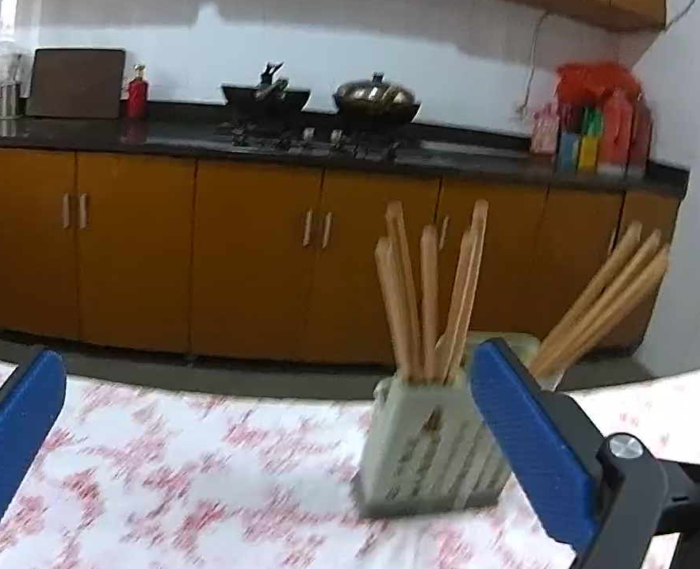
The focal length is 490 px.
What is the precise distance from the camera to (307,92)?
5.138 feet

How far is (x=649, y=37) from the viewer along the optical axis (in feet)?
5.909

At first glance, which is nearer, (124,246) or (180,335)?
(124,246)

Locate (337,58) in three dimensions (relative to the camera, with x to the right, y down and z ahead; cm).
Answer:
(-3.2, -91.3, 183.9)

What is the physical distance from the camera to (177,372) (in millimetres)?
1578

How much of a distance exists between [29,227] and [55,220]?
10.5 centimetres

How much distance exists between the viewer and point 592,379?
6.008 ft

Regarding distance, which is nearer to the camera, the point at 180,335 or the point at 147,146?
the point at 147,146

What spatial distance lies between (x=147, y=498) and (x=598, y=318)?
364 millimetres

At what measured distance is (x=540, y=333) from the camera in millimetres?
1817

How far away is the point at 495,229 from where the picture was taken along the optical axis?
161.2 cm

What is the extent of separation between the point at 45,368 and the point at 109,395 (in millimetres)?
406

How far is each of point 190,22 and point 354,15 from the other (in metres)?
0.679

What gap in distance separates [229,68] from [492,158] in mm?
1109

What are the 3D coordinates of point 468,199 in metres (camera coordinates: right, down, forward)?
(0.391, -0.267, 1.554)

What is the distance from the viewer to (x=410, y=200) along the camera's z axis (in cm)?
151.9

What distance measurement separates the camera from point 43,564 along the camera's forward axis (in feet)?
0.830

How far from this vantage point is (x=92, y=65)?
1.616 metres

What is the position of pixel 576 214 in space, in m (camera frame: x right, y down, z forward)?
(0.842, -0.224, 1.654)

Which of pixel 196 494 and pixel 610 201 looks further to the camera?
pixel 610 201

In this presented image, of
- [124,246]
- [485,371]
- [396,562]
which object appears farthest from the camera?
[124,246]

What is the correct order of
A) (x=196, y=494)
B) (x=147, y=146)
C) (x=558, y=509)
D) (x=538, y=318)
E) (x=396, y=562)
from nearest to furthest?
1. (x=558, y=509)
2. (x=396, y=562)
3. (x=196, y=494)
4. (x=147, y=146)
5. (x=538, y=318)

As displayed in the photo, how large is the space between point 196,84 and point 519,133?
1452mm
